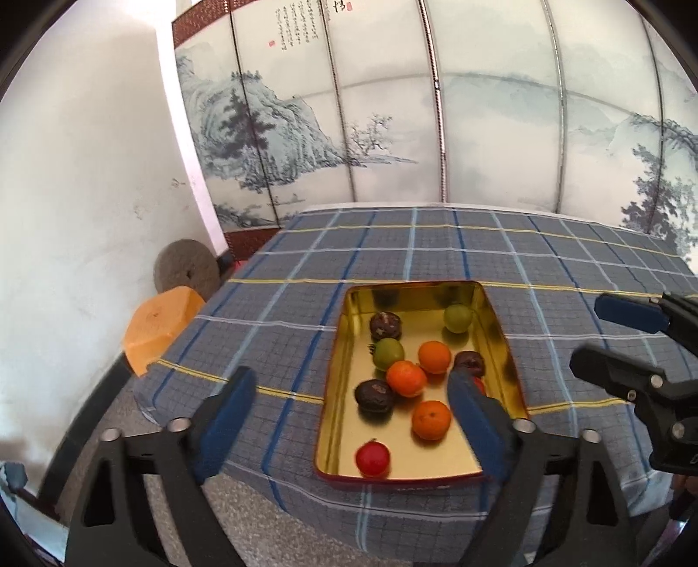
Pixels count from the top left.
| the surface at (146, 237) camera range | 1216 millimeters |
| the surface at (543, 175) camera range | 763 millimeters |
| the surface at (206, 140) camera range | 1257 millimeters |
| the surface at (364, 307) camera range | 362 millimeters |
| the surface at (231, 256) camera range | 1823 millimeters |
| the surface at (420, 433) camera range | 210 millimeters |
